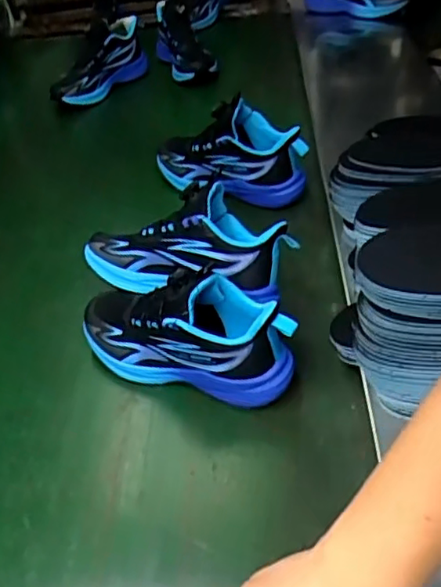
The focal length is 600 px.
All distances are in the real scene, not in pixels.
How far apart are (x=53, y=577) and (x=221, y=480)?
0.538 feet

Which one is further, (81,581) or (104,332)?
(104,332)

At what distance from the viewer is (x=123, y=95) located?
1159 millimetres

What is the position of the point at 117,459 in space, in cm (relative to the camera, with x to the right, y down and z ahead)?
(-9.8, 15.8, 57.8)

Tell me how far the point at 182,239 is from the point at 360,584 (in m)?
0.42

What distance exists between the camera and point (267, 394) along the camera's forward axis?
23.96 inches

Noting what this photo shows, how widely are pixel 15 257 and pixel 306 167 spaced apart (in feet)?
1.43

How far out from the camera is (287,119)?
4.006 feet

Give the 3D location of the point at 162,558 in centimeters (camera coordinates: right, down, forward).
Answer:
(-4.9, 22.4, 51.8)

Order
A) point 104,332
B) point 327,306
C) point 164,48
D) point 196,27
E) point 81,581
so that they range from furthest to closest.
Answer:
point 196,27, point 164,48, point 327,306, point 104,332, point 81,581

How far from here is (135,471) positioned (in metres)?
0.56

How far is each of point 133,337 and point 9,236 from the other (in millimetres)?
362

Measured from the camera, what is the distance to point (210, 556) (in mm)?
523

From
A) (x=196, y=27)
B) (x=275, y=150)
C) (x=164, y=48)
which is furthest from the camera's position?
(x=196, y=27)

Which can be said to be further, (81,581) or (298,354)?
(298,354)

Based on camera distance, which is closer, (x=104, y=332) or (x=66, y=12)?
(x=104, y=332)

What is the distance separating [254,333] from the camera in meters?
0.57

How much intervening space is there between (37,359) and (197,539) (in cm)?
31.7

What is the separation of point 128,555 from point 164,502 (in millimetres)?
51

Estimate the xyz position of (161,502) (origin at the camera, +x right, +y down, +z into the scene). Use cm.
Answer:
(-5.2, 18.5, 54.1)

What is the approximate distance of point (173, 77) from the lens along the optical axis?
3.884 ft

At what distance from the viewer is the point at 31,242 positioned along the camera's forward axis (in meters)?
0.89

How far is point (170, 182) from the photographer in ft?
3.00
